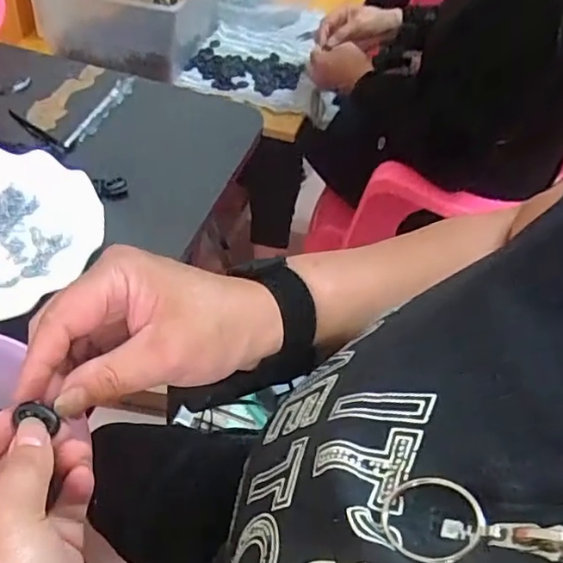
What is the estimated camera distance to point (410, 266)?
362 millimetres

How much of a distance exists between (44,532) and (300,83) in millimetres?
1037

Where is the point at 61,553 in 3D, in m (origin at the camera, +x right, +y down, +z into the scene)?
(-0.077, 0.096, 0.176)

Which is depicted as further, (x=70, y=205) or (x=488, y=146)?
(x=488, y=146)

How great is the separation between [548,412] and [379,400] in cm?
5.5

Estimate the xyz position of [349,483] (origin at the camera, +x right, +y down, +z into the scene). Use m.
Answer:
(0.024, 0.073, 0.202)

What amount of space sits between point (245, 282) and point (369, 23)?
93.1 centimetres

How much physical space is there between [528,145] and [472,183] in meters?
0.087

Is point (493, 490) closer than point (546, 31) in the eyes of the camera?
Yes

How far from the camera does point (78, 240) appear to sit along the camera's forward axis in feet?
1.387

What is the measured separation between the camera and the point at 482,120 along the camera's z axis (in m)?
0.971

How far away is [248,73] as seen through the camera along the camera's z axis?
1125mm

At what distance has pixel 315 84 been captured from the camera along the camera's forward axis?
1.104 metres

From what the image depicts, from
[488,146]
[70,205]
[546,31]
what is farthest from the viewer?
[488,146]

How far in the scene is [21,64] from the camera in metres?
0.607

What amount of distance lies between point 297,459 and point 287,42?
1.114 metres

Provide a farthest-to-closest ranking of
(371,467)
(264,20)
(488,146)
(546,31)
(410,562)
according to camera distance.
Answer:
(264,20), (488,146), (546,31), (371,467), (410,562)

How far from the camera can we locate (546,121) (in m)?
0.964

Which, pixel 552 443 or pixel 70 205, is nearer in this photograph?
pixel 552 443

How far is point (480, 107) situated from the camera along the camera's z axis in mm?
960

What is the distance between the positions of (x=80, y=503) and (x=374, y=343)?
153mm

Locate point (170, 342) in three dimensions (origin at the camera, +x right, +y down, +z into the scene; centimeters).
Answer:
(-5.1, 2.8, 24.9)

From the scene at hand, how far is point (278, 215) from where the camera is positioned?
1151 millimetres
